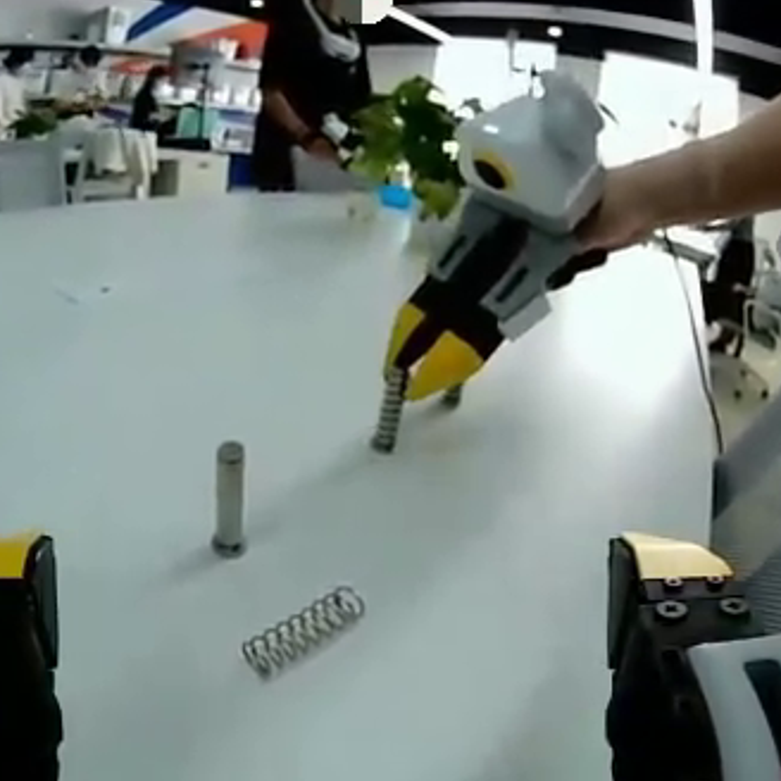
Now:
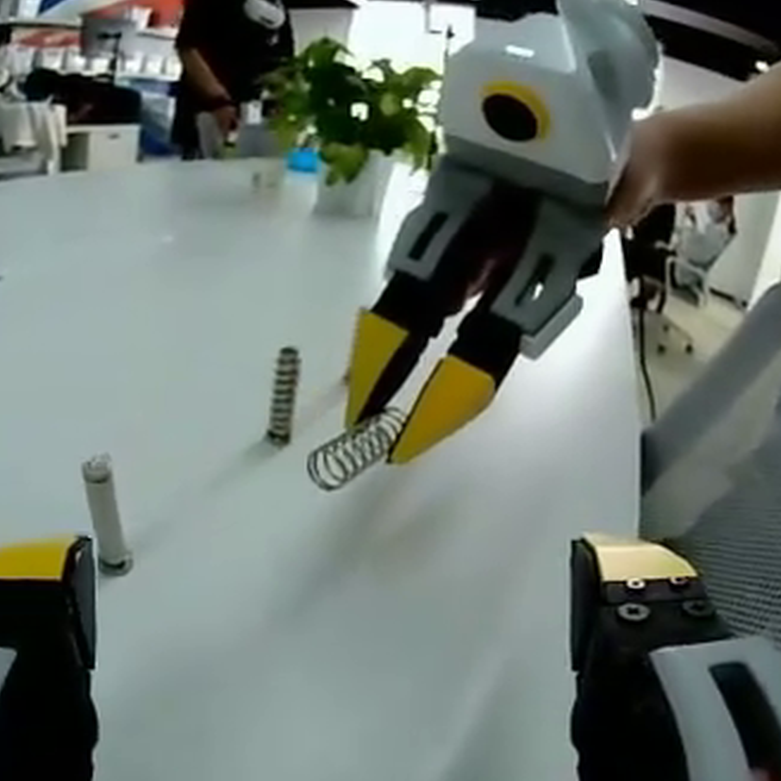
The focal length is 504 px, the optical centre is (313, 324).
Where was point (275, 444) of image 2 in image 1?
[377, 451]
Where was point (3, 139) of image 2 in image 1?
[94, 162]
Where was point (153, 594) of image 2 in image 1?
[264, 576]
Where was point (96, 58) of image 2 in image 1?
[184, 87]
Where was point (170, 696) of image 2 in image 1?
[275, 667]
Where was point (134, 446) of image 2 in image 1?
[246, 446]
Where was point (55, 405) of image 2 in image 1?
[169, 406]
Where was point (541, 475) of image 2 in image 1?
[621, 493]
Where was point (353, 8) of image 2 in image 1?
[437, 45]
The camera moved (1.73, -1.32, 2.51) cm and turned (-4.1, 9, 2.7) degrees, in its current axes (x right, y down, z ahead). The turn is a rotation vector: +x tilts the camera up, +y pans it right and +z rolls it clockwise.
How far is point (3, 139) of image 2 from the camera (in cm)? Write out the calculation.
Match in image 1: (94, 162)
Lens distortion: too large to triangulate
Estimated depth: about 228.4 cm
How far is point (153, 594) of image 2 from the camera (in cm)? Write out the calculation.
Match in image 1: (264, 576)
Lens distortion: too large to triangulate
Estimated depth: about 18.1 cm
